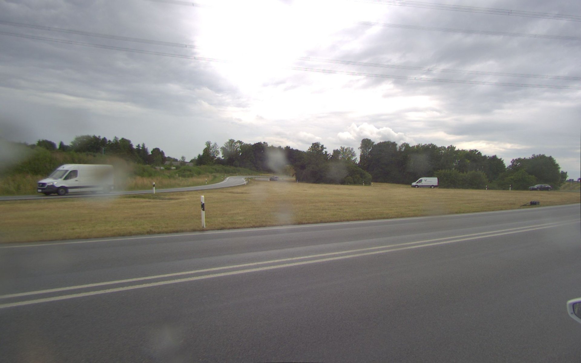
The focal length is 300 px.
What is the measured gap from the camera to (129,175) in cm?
4284

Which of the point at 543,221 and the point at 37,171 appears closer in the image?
the point at 543,221

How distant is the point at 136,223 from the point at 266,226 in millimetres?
4621

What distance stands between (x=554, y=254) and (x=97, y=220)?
13.4 metres

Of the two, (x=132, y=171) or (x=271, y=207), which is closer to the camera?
(x=271, y=207)

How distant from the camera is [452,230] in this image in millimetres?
9866

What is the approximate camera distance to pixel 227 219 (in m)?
11.9

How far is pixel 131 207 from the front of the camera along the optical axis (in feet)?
48.8

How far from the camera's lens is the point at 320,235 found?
8386mm

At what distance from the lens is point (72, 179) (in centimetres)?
2515

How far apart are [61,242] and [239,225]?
469 cm

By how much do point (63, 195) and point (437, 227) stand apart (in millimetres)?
23982

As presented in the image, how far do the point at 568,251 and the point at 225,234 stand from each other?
8.53 m

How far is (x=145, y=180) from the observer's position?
136 ft

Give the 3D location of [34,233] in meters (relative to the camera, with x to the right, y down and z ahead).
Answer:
(-7.19, 1.33, 8.29)

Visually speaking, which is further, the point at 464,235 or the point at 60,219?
the point at 60,219

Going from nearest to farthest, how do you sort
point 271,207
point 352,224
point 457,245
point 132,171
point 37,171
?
point 457,245
point 352,224
point 271,207
point 37,171
point 132,171

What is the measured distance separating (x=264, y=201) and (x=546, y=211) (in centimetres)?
1684

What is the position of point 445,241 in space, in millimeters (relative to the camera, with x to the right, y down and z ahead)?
(4071, 1484, 7959)

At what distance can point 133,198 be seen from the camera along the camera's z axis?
21.7m

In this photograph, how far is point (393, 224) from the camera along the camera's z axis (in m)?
10.7

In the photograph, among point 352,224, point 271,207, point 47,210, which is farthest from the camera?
point 271,207

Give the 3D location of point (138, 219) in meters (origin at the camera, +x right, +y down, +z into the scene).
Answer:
(-5.81, 1.29, 11.22)
